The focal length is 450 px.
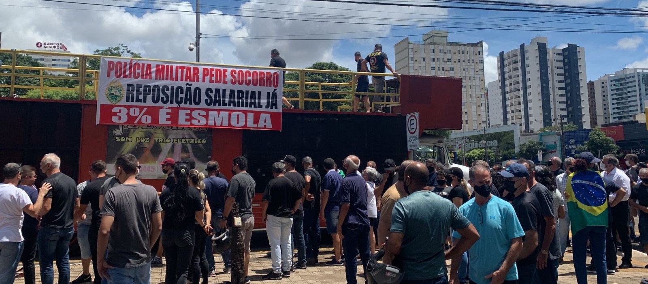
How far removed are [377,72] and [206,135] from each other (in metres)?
4.97

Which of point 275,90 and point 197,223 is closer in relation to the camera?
point 197,223

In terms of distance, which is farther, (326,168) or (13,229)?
(326,168)

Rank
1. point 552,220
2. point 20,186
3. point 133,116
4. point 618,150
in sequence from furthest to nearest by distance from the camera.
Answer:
point 618,150, point 133,116, point 20,186, point 552,220

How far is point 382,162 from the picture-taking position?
10.9m

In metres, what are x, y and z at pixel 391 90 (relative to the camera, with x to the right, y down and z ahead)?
(1.95, -1.49, 12.93)

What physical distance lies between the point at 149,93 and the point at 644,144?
71554 mm

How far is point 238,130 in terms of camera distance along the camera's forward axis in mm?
9977

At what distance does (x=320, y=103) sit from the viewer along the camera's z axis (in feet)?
36.3

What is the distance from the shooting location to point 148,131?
936cm

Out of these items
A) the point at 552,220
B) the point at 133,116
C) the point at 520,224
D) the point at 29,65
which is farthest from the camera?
the point at 29,65

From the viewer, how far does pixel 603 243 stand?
601 centimetres

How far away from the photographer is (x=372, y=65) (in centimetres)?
1247

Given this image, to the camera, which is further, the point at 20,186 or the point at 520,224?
the point at 20,186

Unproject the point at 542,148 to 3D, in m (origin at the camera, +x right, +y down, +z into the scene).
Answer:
(37.92, 1.16, 77.88)

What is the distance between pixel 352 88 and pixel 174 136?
14.6ft

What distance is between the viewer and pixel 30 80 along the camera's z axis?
109 ft

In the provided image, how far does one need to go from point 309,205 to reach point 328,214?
77 centimetres

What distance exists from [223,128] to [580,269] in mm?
7119

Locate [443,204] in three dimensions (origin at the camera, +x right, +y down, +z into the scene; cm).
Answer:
(93, 48, 348)

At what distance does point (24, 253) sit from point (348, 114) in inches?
277

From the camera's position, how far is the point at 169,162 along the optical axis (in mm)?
6508

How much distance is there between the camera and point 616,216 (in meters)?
8.41
